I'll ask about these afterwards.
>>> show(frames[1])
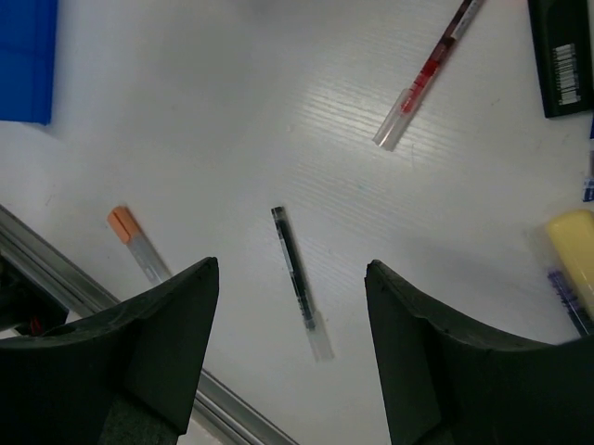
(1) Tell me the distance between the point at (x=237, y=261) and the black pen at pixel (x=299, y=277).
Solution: roughly 7 centimetres
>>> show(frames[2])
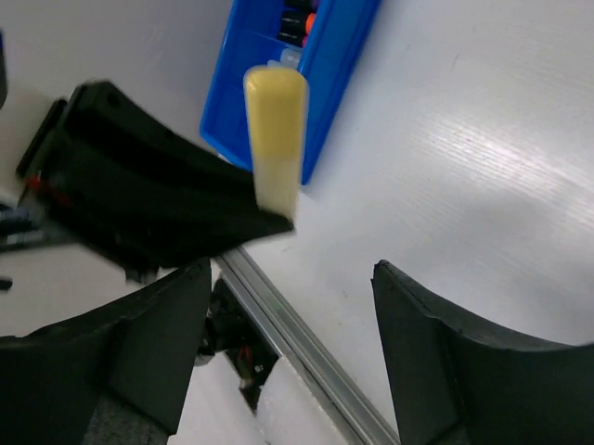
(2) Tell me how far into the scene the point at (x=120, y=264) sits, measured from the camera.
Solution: roughly 20 centimetres
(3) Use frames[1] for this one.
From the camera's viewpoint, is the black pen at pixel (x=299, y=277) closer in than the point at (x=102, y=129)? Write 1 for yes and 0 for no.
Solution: 1
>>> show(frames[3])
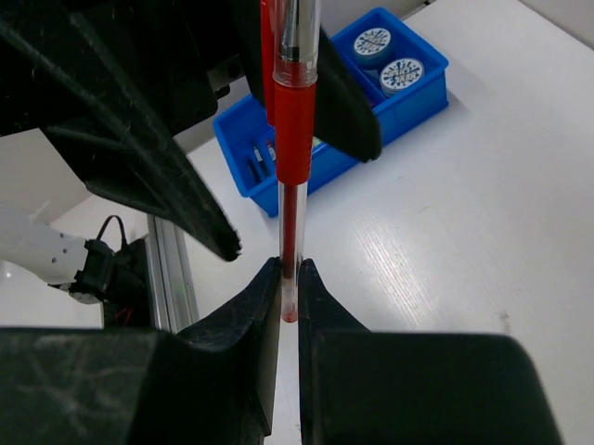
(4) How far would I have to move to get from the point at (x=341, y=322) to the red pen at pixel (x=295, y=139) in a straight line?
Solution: roughly 5 centimetres
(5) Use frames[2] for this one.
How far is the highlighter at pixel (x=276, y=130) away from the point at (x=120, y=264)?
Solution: roughly 12 centimetres
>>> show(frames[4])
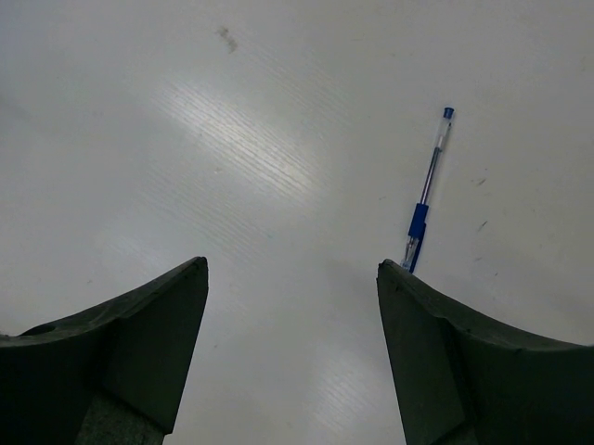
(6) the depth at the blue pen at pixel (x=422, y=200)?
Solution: roughly 31 centimetres
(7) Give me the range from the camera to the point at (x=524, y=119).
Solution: roughly 30 centimetres
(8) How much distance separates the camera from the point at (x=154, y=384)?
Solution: roughly 10 centimetres
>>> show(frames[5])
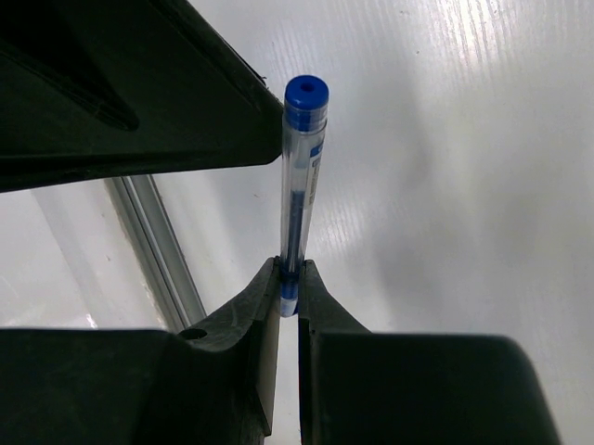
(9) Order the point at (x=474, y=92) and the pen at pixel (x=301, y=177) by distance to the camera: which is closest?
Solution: the pen at pixel (x=301, y=177)
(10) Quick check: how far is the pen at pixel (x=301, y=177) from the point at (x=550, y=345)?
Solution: roughly 25 centimetres
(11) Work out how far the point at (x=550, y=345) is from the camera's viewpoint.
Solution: roughly 24 centimetres
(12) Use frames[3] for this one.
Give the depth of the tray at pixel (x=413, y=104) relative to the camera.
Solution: roughly 53 centimetres
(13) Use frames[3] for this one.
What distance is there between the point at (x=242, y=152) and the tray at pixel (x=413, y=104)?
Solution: roughly 32 centimetres
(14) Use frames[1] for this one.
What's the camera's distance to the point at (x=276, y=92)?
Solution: roughly 31 centimetres
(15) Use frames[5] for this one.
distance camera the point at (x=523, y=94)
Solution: roughly 20 centimetres
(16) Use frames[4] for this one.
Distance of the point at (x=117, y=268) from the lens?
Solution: roughly 36 centimetres
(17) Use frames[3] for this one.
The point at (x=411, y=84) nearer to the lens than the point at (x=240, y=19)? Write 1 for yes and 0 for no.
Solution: 0
